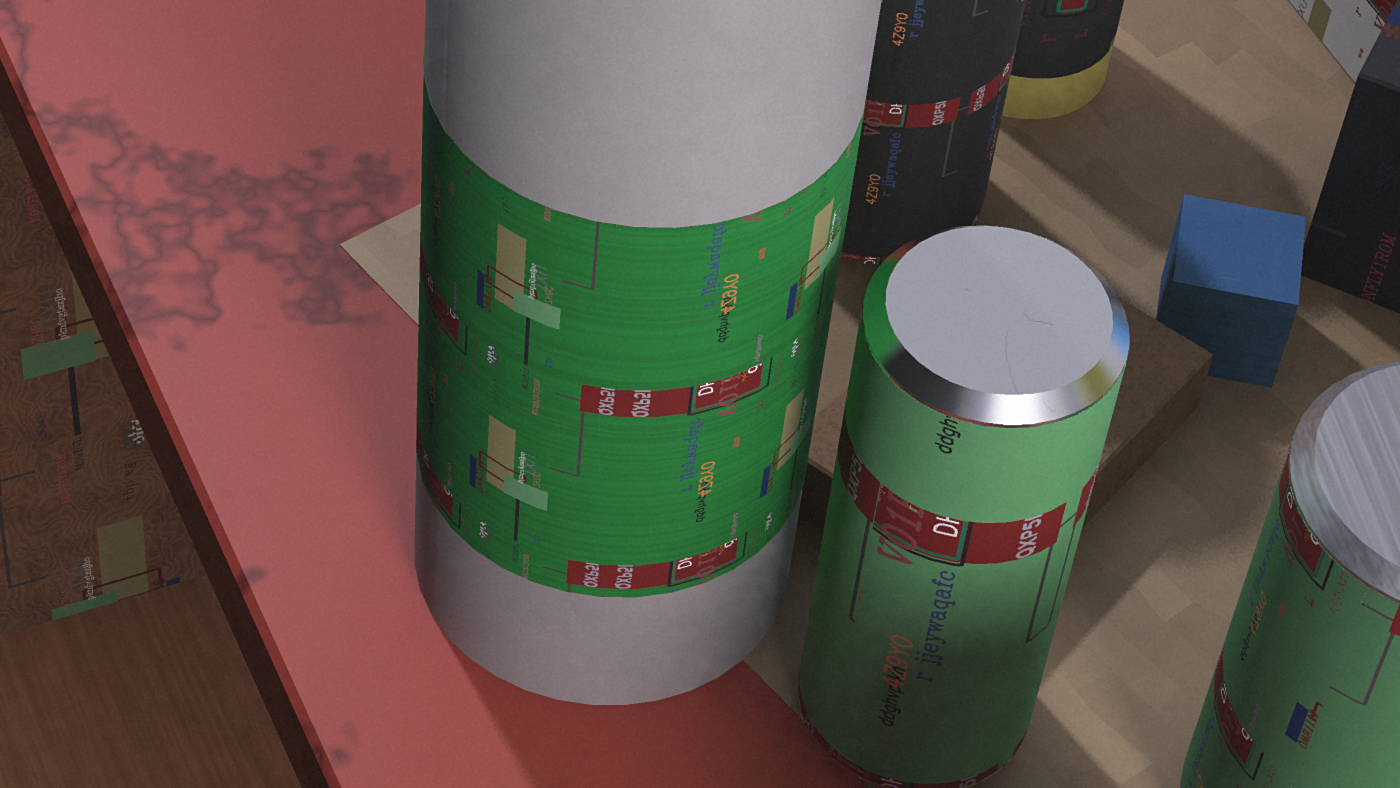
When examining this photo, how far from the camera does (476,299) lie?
0.649 meters

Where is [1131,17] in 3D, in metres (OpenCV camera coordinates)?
(0.119, -0.104, 0.898)

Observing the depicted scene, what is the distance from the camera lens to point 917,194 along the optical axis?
2.632ft

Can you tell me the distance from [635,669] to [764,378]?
92mm

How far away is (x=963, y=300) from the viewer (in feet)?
2.091

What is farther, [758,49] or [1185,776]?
[1185,776]

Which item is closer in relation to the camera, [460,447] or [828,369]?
[460,447]

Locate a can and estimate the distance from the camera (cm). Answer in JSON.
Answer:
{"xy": [957, 502], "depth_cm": 64.1}

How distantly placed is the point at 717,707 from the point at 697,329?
0.415ft

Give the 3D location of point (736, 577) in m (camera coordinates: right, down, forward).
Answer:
(0.008, 0.040, 0.712)

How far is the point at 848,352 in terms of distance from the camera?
2.649ft

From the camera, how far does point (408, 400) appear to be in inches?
30.95

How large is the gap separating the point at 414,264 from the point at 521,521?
144 millimetres

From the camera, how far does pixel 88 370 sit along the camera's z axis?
165.0cm

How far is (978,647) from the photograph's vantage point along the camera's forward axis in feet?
2.221

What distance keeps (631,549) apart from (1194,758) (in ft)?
0.435

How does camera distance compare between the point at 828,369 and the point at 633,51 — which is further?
the point at 828,369

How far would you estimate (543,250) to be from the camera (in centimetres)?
62.5
